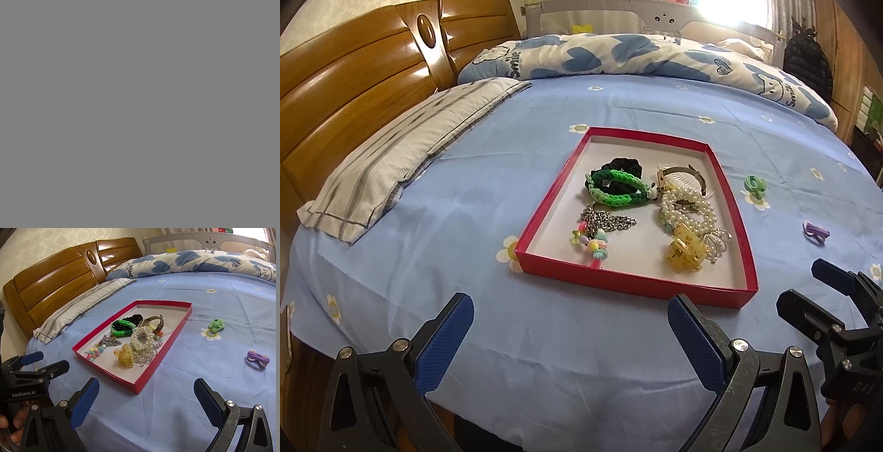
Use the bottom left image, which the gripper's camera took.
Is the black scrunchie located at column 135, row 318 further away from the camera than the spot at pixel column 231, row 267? No
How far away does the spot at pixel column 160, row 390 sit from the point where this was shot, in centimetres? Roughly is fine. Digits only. 16
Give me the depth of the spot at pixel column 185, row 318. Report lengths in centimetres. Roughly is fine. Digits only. 27
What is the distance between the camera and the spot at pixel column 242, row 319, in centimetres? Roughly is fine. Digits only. 22
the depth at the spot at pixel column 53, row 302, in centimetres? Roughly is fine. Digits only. 73
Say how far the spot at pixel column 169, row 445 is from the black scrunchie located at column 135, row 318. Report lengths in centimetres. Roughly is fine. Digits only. 29
